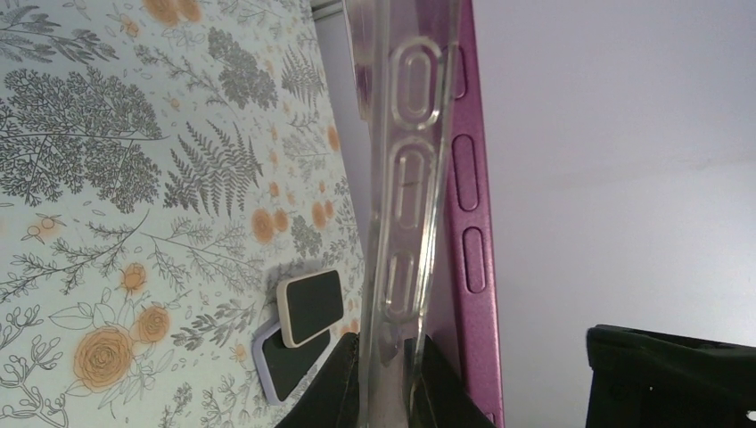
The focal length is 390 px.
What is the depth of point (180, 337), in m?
0.314
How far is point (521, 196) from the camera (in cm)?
70.1
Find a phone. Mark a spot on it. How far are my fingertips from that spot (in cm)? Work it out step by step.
Where the fingertips would meet: at (387, 352), depth ≈ 9.5 cm
Phone: at (310, 300), depth ≈ 47.2 cm
Forward = object depth - fingertip depth = 47.2 - 9.5 = 37.7 cm
Right of the fingertips ≈ -8.6 cm
Down from the fingertips ≈ 7.3 cm
Distance = √(forward² + right² + down²) = √(37.7² + (-8.6)² + 7.3²) = 39.4 cm
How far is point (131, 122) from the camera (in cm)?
30.4
